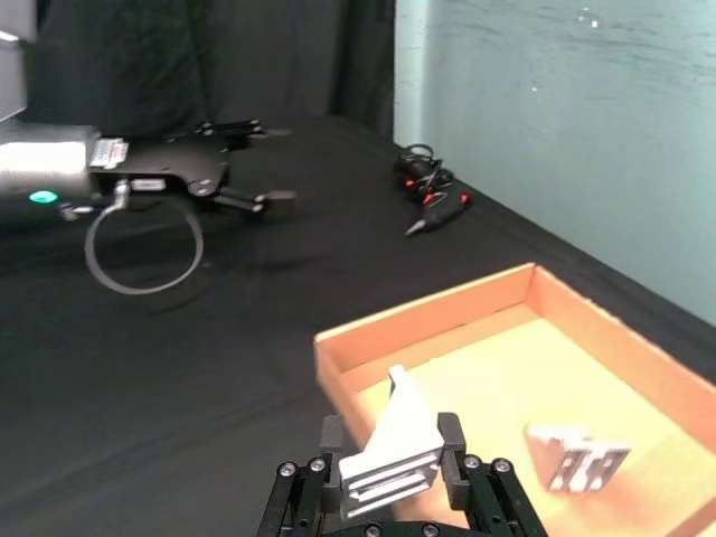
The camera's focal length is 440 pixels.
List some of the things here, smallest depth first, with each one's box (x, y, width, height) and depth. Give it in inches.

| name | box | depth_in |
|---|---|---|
| silver metal bracket | [339, 365, 105, 154] | 4.9 |
| silver metal bracket | [525, 424, 106, 69] | 9.2 |
| orange cardboard box | [315, 264, 401, 273] | 13.4 |

